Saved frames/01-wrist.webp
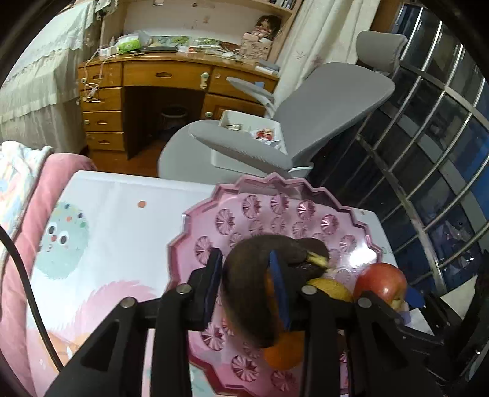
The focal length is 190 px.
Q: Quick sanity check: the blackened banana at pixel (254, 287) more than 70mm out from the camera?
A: Yes
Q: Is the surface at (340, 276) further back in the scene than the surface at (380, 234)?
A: No
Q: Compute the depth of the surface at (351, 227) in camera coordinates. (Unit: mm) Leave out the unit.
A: 247
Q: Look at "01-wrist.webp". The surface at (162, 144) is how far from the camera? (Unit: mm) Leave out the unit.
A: 1313
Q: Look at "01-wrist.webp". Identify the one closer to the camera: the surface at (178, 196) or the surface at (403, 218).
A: surface at (178, 196)
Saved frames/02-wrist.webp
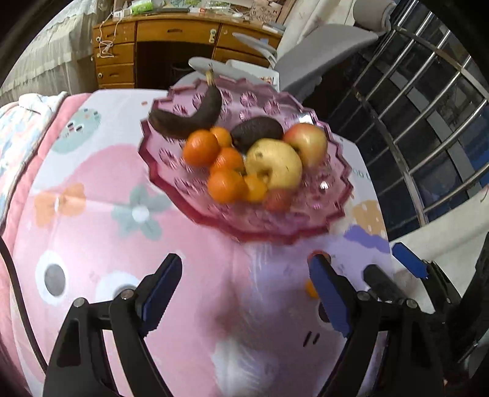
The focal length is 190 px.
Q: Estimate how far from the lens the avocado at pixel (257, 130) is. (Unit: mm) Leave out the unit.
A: 237
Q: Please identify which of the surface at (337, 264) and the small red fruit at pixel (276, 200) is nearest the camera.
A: small red fruit at pixel (276, 200)
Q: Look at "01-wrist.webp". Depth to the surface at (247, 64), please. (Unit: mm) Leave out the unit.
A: 859
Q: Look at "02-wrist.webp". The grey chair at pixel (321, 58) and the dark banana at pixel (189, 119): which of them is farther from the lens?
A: grey chair
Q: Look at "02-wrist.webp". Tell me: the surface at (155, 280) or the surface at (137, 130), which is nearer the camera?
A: surface at (155, 280)
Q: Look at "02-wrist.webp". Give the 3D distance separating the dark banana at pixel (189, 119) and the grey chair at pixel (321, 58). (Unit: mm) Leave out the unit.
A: 449
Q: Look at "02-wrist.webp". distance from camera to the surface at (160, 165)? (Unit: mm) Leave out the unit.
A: 162
